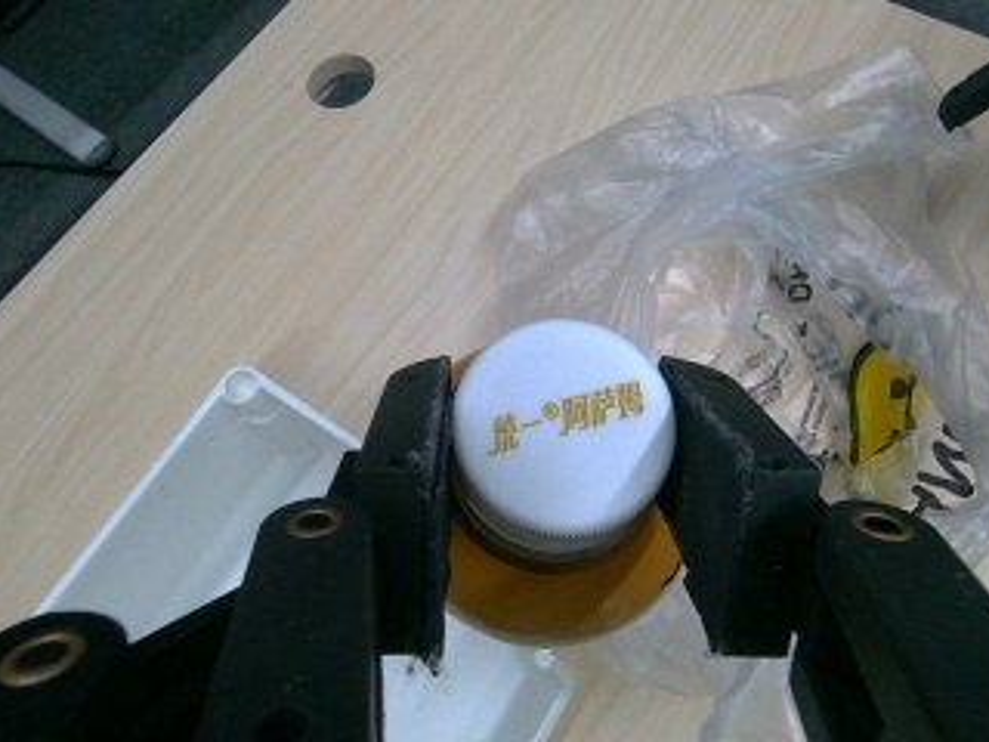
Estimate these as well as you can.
Question: How far should the jaws open to grab the white cap at [564, 418]? Use a full sentence.
Answer: In reality, the white cap at [564, 418] is 30 millimetres wide.

Question: How far away does the white cap at [564, 418] sit from the point where this was shot? Use a full sentence.
Answer: The distance between the lens and the white cap at [564, 418] is 92 millimetres.

